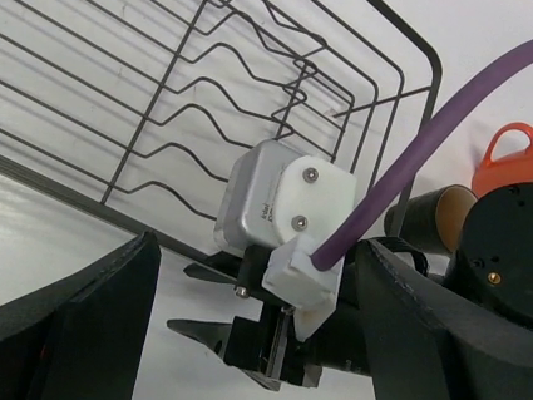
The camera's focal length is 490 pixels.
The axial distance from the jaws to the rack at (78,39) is 25.2 centimetres.
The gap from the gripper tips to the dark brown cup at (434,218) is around 33.1 centimetres.
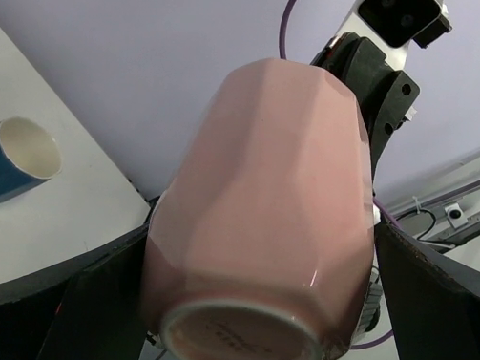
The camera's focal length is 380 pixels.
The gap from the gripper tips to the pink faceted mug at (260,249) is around 5.5 centimetres.
